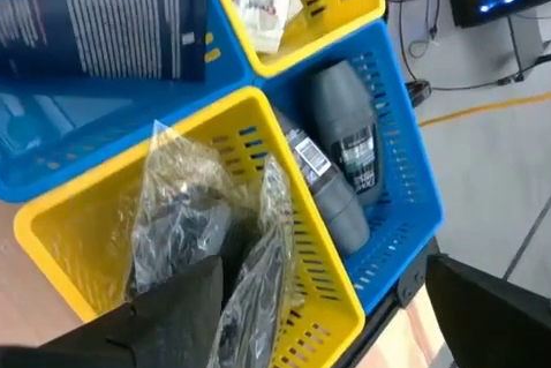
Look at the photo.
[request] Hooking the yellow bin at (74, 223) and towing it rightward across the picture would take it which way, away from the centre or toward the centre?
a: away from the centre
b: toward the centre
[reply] b
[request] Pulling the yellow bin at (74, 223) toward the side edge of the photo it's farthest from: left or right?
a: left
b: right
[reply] b
